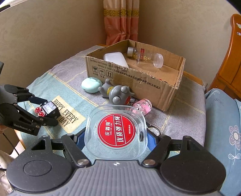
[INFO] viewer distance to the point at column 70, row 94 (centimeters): 29.1
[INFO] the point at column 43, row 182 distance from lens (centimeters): 3.4
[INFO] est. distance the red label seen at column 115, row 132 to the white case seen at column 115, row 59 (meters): 0.246
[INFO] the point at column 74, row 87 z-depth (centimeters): 31.0
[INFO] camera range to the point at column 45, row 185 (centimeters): 3.2
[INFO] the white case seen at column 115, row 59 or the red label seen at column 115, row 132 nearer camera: red label
